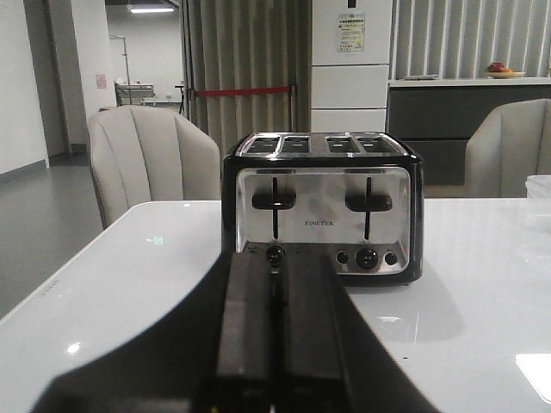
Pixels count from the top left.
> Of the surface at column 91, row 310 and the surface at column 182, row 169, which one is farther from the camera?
the surface at column 182, row 169
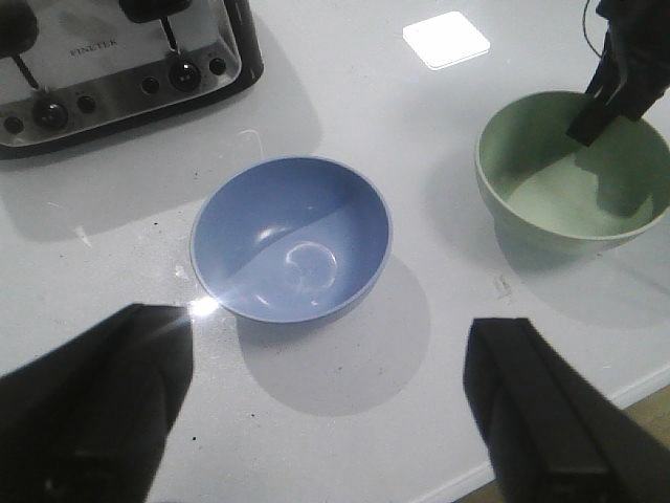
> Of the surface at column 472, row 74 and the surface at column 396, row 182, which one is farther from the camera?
the surface at column 472, row 74
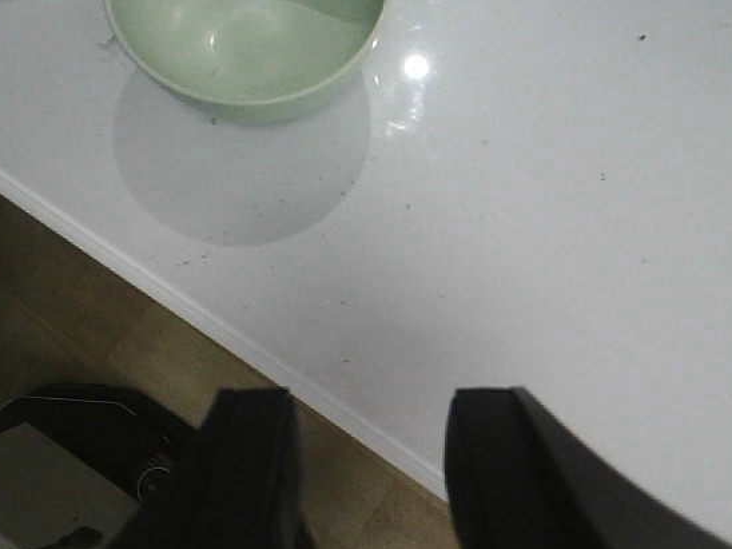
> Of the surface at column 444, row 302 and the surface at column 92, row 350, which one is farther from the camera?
the surface at column 92, row 350
